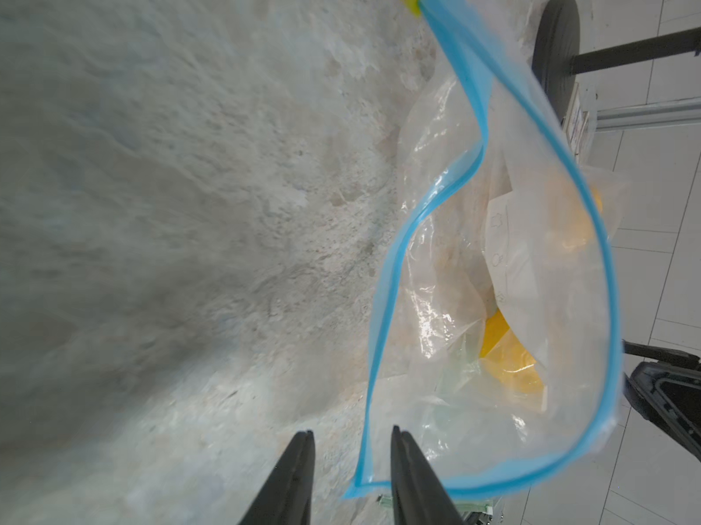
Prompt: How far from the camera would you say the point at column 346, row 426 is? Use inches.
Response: 6.8

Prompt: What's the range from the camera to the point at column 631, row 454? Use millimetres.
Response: 552

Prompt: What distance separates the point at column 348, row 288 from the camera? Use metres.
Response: 0.153

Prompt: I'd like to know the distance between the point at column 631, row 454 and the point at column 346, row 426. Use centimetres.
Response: 72.0

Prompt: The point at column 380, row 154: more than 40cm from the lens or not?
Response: No

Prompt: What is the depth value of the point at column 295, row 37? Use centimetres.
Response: 11.0

